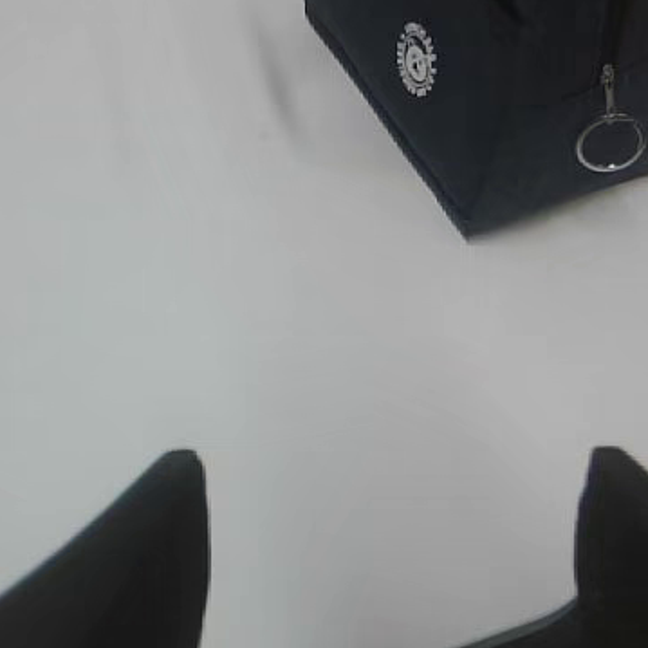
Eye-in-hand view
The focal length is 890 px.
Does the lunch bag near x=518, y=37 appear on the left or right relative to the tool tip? right
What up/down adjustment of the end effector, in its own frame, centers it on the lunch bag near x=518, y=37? 1.4 inches up
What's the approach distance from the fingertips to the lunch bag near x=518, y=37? 10.0 inches
